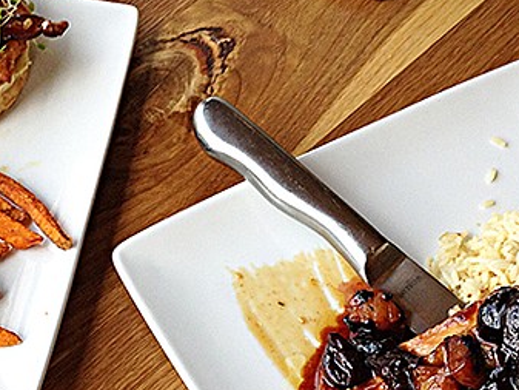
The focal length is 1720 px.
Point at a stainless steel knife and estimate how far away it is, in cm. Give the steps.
Location: (319, 208)
Endpoints: (199, 107), (445, 313)
Size in pixels = √((445 - 199)² + (313 - 107)²) = 321 px
Physical size ≈ 17.2 cm
Depth = focal length × physical size / size in pixels = 1720 × 17.2 / 321 = 92.2 cm
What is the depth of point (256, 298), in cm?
92.1
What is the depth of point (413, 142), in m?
0.972
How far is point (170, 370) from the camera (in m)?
0.913
